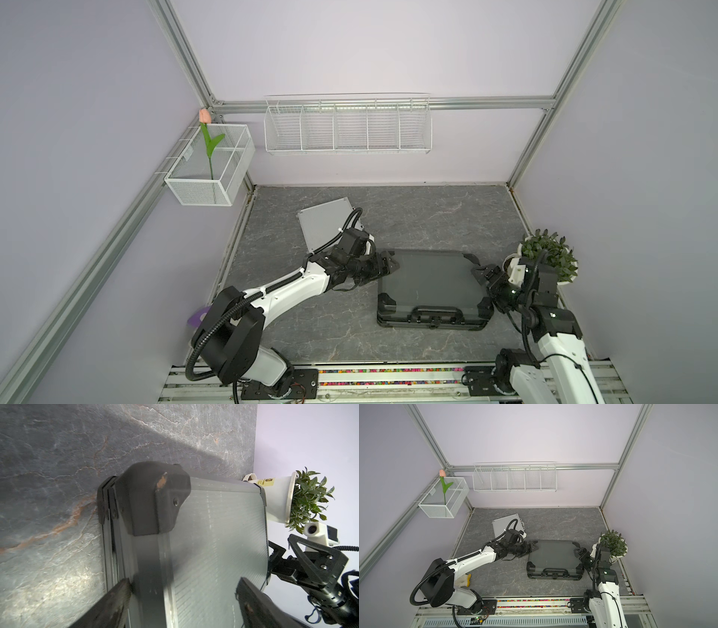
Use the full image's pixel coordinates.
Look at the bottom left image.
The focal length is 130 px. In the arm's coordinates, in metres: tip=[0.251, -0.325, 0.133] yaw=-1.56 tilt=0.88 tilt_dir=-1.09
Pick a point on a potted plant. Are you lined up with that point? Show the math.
Potted plant: pixel (307, 499)
Where the gripper would land, going straight down: (177, 583)
Error right in the image ≈ 0.409 m
Error up in the image ≈ 0.059 m
Image right, in the arm's axes = (cos(yaw), sin(yaw)) = (cos(-1.56), sin(-1.56)) = (0.011, -1.000)
Image up, in the arm's axes = (-sin(yaw), cos(yaw)) = (1.000, 0.011)
Move = error right × image right + error up × image up = 0.409 × (0.011, -1.000) + 0.059 × (1.000, 0.011) = (0.063, -0.408) m
Goal = tip + move = (0.251, -0.325) + (0.063, -0.408) = (0.314, -0.733) m
Distance to move = √(0.063² + (-0.408)²) = 0.413 m
Lined up (within 0.02 m)? 0.413 ≥ 0.02, so no
